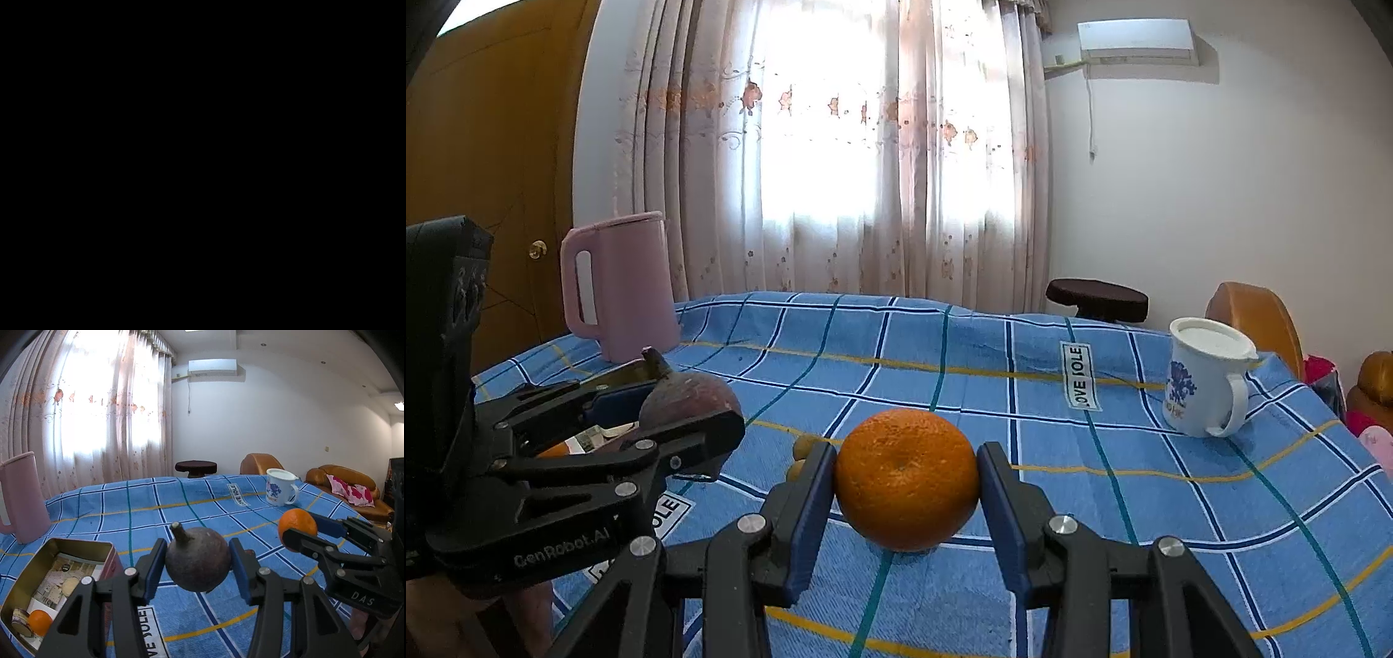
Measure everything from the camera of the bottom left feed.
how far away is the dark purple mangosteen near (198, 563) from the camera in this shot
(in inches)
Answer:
3.5
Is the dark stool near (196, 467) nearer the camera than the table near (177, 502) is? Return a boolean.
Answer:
False
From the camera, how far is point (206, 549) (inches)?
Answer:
3.7
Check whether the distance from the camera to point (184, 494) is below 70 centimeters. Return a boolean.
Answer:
True
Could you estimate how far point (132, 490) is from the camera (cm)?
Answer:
40.1
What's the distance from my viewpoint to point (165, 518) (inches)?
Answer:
13.8
